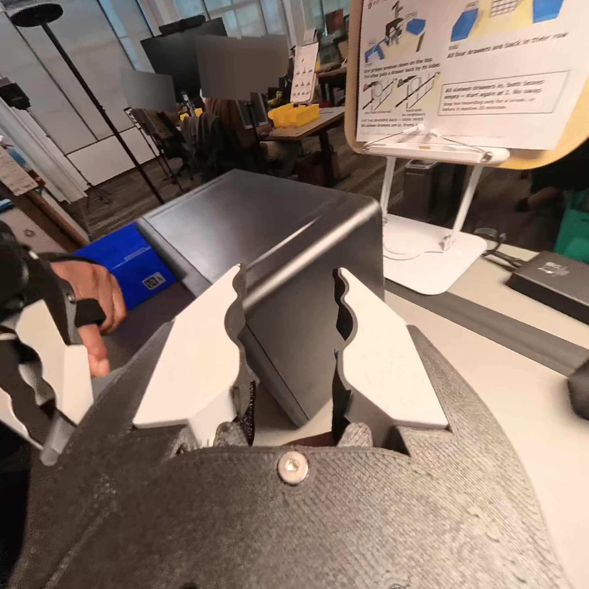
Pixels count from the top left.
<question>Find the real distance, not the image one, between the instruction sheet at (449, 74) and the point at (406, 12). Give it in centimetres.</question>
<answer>10.1 centimetres</answer>
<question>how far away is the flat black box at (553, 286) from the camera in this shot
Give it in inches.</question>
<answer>12.5 inches</answer>
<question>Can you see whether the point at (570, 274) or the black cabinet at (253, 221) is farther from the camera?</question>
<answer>the point at (570, 274)</answer>
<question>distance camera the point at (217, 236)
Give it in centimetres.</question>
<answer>23.3 centimetres</answer>
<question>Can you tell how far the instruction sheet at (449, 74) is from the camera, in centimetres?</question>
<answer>31.7 centimetres</answer>
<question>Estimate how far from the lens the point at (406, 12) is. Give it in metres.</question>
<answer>0.325 metres</answer>
